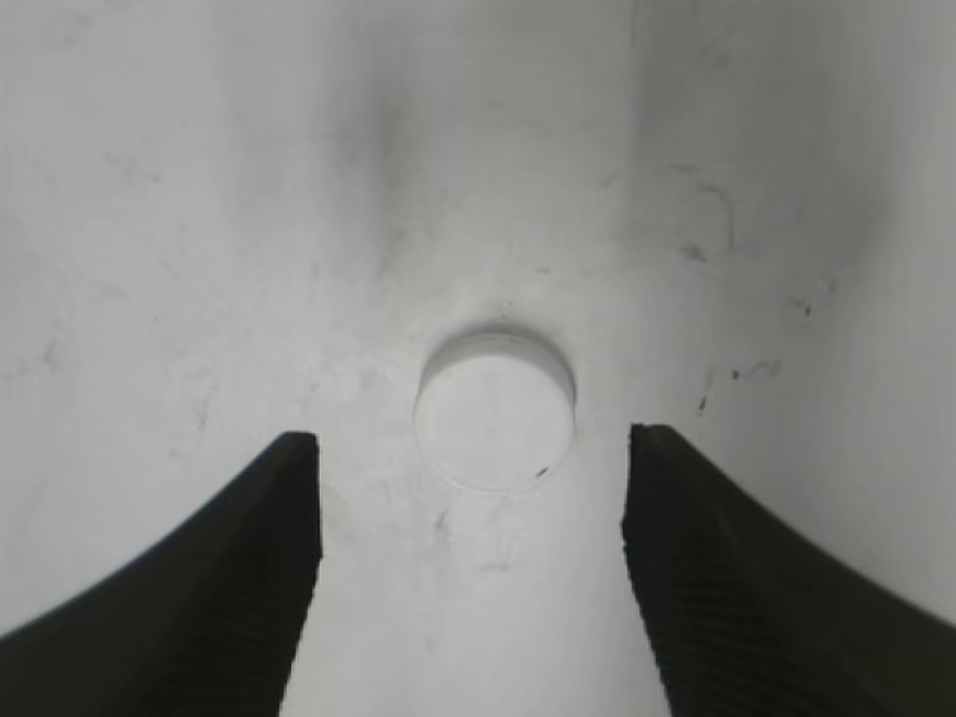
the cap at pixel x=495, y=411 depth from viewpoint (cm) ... 17.2
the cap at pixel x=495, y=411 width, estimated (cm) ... 3.7
